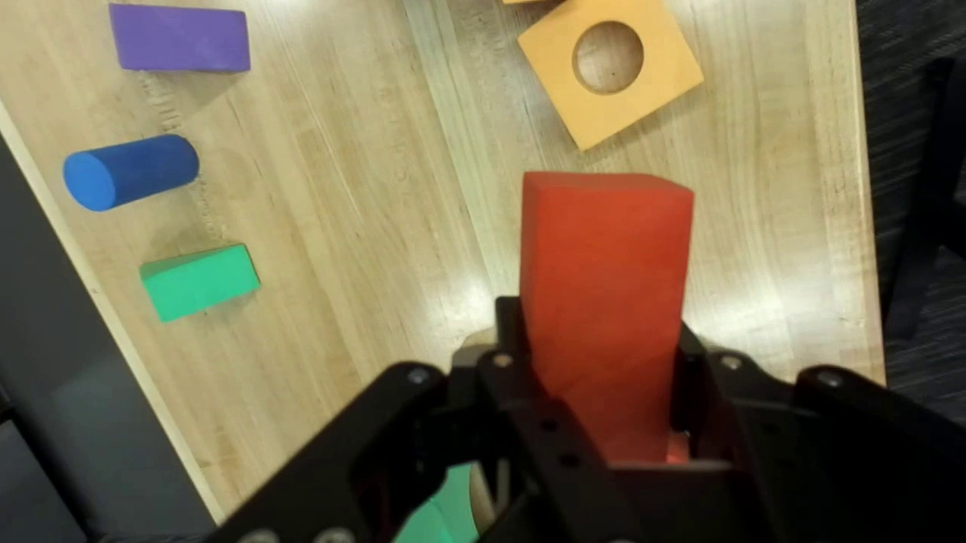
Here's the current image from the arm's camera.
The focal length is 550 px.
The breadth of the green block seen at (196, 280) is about 4 cm.
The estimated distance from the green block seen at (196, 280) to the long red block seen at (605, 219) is 38 cm.
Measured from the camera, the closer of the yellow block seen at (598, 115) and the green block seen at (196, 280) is the yellow block.
